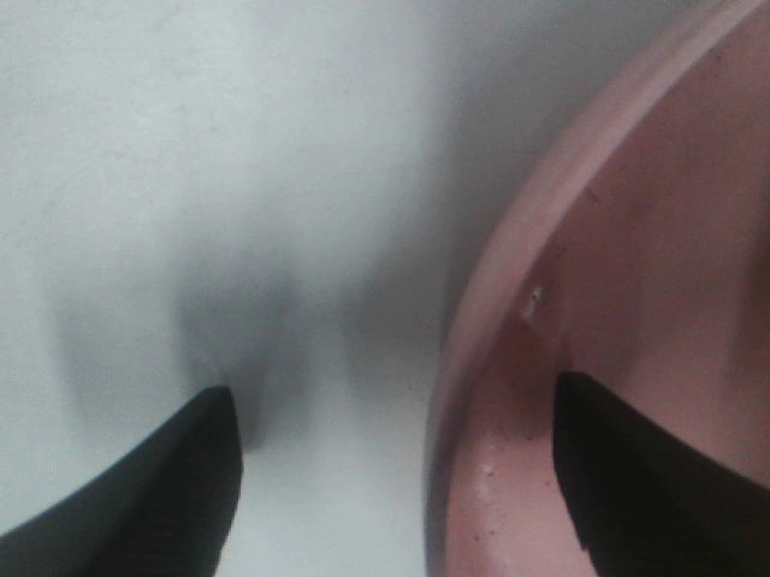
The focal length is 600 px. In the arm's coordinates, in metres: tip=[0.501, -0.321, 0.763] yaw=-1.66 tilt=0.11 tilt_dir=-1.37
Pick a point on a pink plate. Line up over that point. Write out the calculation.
Pink plate: pixel (487, 287)
Where the gripper would land: (384, 412)
Error right in the picture: about 0.020 m
Error up in the picture: about 0.027 m
Picture right, in the arm's axes = (cos(yaw), sin(yaw)) = (cos(-1.66), sin(-1.66)) = (-0.089, -0.996)
Picture up, in the arm's axes = (-sin(yaw), cos(yaw)) = (0.996, -0.089)
Move = error right * picture right + error up * picture up = 0.020 * (-0.089, -0.996) + 0.027 * (0.996, -0.089) = (0.025, -0.022) m
Goal = tip + move = (0.501, -0.321) + (0.025, -0.022) = (0.526, -0.343) m
Length of the move = sqrt(0.025^2 + (-0.022)^2) = 0.033 m
Lined up before moving (within 0.02 m)? 0.033 >= 0.02, so no
